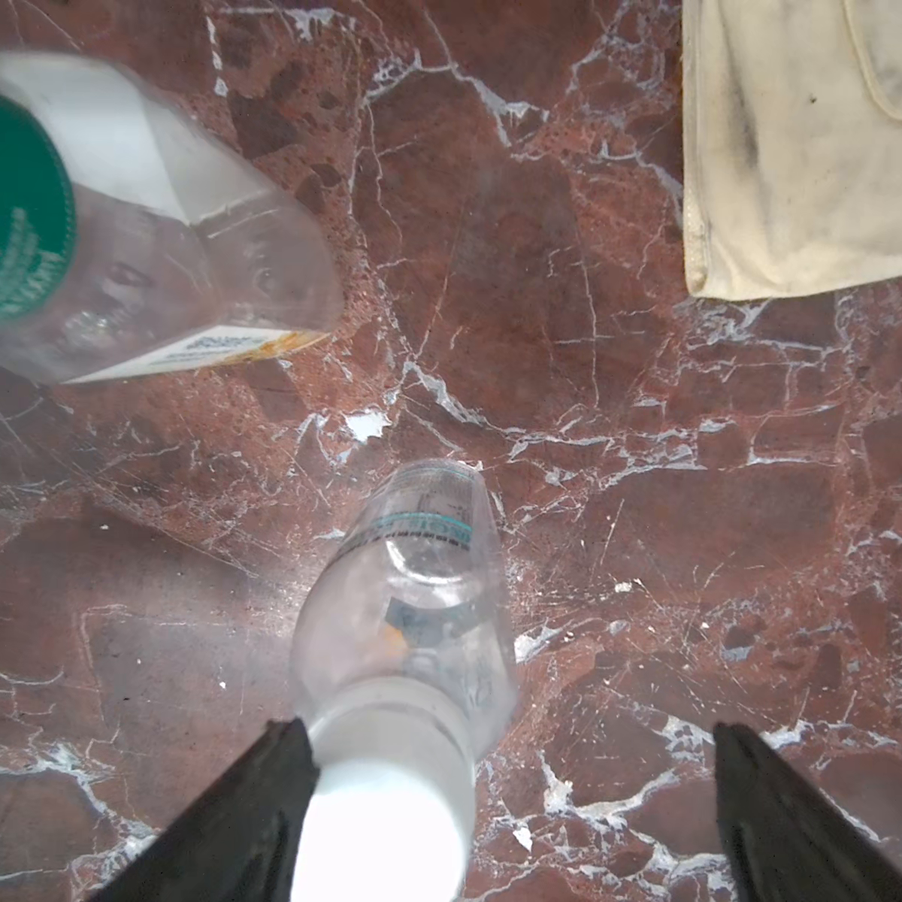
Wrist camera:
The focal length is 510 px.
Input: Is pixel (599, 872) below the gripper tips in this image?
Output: yes
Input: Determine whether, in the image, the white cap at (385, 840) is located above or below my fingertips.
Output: below
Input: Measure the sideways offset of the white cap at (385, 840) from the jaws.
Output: 24 millimeters left
